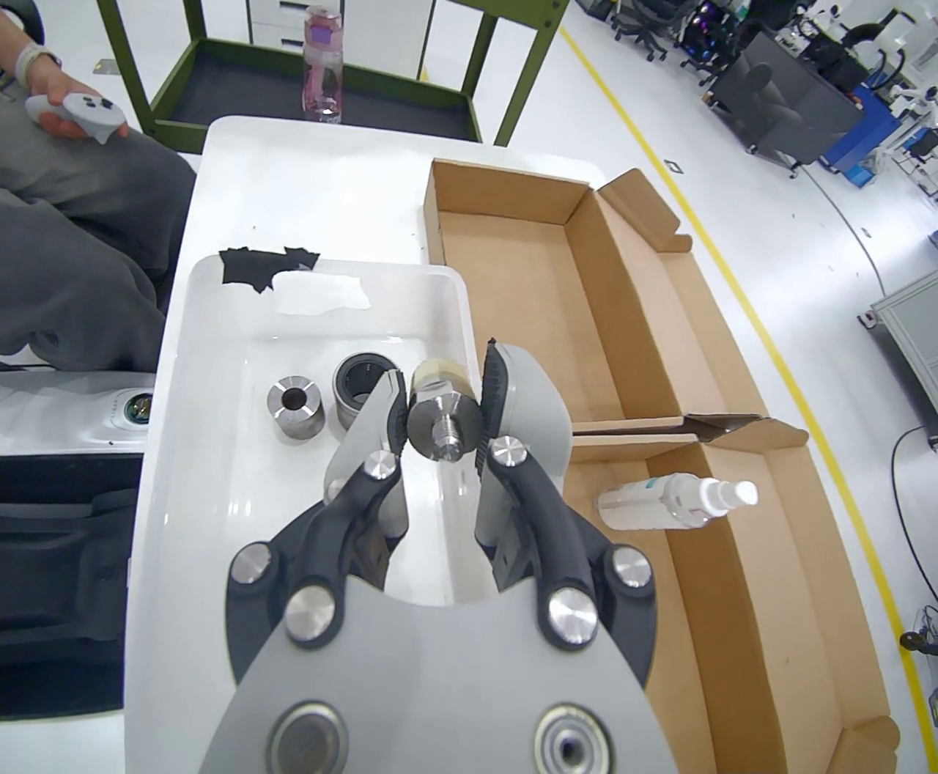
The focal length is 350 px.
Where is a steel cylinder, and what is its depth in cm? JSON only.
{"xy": [294, 410], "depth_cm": 27.6}
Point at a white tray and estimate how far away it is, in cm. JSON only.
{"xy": [176, 454], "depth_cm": 22.9}
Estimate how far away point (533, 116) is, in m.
1.889
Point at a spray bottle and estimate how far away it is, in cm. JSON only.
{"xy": [671, 501], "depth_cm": 25.1}
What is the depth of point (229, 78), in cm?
74.0
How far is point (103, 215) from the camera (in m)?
0.482
